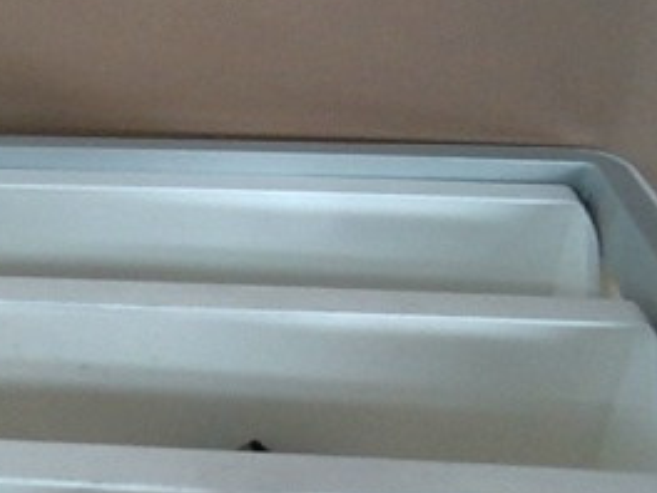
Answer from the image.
> Estimate the real-world distance between the spot at (270,222) and the drawer fronts @ (210,342).
A) 6.2 cm B) 10.8 cm
A
> How far does the camera sit from the drawer fronts @ (210,342)?
A) 14.3 cm B) 7.8 cm C) 26.0 cm
C
> Estimate the distance between the camera and the spot at (337,412).
A) 27.1 cm B) 54.4 cm
A
> Is the distance from the camera to the spot at (551,135) smaller than the distance from the camera to the spot at (307,409)?
A) Yes B) No
B
> At what distance from the camera does the spot at (270,222) appear?
A) 7.3 cm B) 3.6 cm C) 31.1 cm D) 15.1 cm
C
> How far away from the viewer does the spot at (414,175) sit?
A) 31.7 cm B) 3.5 cm C) 15.2 cm D) 7.2 cm
A
> Can you tell if the spot at (230,212) is more than 70 cm away from the camera?
A) Yes B) No
B
